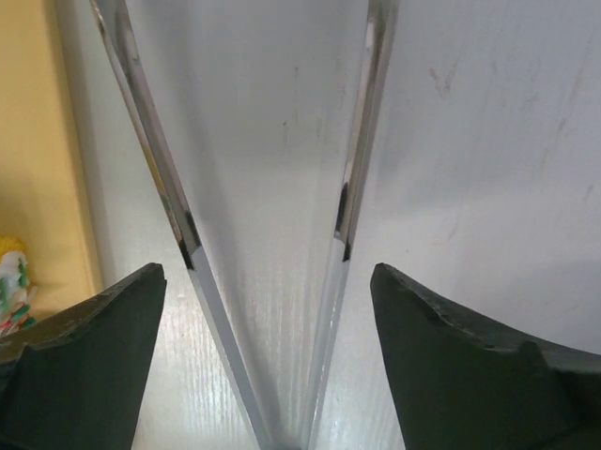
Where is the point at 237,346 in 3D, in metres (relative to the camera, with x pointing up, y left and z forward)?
(-0.056, 0.030, 0.186)

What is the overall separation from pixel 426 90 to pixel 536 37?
41mm

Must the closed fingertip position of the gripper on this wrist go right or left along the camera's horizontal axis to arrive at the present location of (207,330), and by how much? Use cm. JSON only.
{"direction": "left", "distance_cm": 3.1}

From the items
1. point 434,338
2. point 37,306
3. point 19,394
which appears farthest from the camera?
point 37,306

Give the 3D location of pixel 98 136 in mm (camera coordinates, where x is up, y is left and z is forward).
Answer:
(33, 75, 145)

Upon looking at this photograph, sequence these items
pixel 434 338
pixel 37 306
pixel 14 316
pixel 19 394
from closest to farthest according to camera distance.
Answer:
pixel 19 394 < pixel 434 338 < pixel 14 316 < pixel 37 306

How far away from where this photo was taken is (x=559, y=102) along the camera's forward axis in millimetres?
157

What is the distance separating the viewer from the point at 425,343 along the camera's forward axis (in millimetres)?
101

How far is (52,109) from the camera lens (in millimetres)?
138

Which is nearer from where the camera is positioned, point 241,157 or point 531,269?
point 241,157

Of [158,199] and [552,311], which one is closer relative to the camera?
[158,199]

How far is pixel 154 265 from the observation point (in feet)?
0.44

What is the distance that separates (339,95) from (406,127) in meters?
0.03

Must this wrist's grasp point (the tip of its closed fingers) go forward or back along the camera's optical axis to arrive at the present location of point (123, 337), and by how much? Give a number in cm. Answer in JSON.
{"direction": "back", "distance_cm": 4.5}

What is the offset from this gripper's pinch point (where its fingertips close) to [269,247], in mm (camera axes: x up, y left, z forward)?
(8, 1, 19)

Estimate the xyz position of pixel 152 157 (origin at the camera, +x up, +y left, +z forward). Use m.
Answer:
(0.025, 0.056, 0.150)

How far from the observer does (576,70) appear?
0.502 feet

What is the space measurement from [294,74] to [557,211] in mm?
122

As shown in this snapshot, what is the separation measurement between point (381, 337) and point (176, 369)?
10.4cm

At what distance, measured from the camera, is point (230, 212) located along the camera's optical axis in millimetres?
161

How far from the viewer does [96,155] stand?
14.7cm

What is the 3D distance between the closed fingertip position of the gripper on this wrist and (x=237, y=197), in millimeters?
32

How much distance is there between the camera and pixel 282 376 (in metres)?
0.20

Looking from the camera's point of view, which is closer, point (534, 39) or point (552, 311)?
point (534, 39)

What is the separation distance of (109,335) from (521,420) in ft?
0.28

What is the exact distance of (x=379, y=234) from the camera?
6.72 inches

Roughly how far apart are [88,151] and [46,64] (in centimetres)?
3.2
